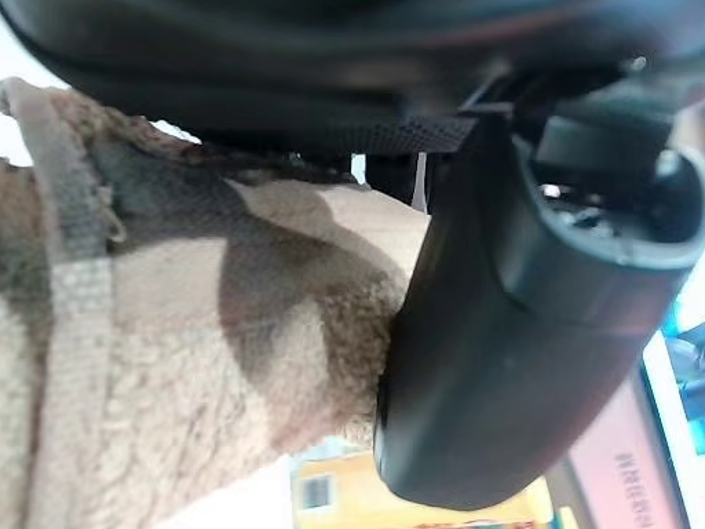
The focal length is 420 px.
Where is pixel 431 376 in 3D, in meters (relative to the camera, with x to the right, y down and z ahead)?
(0.012, 0.017, 0.065)

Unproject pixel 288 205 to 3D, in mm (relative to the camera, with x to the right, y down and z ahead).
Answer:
(-12, -11, 78)

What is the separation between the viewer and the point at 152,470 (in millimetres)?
60

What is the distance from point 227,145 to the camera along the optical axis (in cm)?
8.0

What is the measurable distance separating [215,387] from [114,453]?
0.050 feet

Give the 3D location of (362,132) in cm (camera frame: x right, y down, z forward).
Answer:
(0.2, -2.3, 7.3)

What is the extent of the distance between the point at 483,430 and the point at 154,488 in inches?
1.95

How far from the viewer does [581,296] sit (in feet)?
0.153

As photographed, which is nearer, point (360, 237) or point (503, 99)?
point (503, 99)

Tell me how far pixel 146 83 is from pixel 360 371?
0.184ft

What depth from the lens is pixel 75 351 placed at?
55mm

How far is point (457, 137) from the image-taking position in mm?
73

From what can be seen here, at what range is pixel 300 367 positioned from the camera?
0.070 meters

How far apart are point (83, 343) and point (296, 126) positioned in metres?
0.044

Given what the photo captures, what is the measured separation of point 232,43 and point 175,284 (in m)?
0.035

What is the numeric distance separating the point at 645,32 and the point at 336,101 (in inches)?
1.42

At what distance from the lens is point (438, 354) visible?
6.2 centimetres

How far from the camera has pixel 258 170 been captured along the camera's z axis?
81 mm

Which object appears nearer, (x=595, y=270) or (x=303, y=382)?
(x=595, y=270)

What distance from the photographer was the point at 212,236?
6.9cm

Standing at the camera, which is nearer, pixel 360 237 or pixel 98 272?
pixel 98 272
